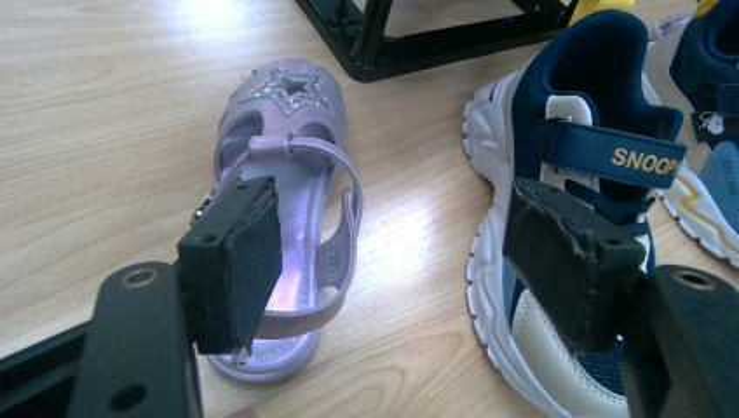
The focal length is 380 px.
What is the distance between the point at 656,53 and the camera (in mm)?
297

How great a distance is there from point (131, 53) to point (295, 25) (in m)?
0.117

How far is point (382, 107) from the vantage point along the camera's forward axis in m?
0.270

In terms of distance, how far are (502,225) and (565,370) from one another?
78 mm

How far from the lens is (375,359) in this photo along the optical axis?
7.23 inches

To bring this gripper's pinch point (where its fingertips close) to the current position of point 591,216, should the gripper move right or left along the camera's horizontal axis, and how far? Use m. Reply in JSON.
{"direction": "right", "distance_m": 0.045}

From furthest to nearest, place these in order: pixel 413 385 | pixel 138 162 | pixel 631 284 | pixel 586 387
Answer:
pixel 138 162 > pixel 413 385 > pixel 586 387 > pixel 631 284

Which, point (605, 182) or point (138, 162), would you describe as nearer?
point (605, 182)

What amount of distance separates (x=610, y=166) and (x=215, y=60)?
0.244 meters

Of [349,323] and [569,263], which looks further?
[349,323]

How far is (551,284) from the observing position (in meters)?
0.087

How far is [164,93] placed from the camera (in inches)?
9.18

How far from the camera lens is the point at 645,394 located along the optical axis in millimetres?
65

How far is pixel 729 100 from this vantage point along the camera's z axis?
249 mm

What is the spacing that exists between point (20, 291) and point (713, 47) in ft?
1.406

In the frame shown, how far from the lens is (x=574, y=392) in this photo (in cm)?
15.9

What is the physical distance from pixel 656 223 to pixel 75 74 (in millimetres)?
401

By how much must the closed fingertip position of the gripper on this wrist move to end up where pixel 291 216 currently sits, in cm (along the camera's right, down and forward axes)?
(-4.5, 0.9, 8.8)

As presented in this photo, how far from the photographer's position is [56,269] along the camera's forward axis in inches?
6.74

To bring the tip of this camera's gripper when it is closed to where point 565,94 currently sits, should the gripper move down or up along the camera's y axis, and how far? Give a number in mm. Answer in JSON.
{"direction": "up", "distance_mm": 50}

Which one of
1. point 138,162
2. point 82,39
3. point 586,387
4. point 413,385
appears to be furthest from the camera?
point 82,39

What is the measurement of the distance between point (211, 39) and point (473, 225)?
0.221 metres

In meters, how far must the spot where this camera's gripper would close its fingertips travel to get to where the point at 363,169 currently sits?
0.133

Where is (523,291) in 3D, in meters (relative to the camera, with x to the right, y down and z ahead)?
(0.073, 0.039, 0.177)

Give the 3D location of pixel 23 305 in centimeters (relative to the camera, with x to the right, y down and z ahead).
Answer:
(-14.8, 4.2, 16.1)

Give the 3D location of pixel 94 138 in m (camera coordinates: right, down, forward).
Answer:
(-0.151, -0.039, 0.207)

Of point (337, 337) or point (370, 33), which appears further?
point (370, 33)
